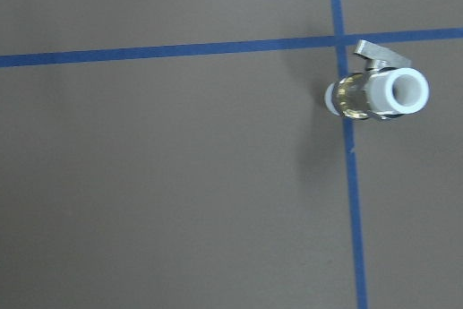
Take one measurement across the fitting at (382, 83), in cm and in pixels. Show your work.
Physical span ≈ 6.0 cm
Edges: (364, 119), (398, 54)
Apparent span = sqrt((398 - 364)^2 + (119 - 54)^2) = 73 px
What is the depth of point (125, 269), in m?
0.37
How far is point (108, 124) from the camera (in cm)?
37.4
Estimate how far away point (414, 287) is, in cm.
39.5
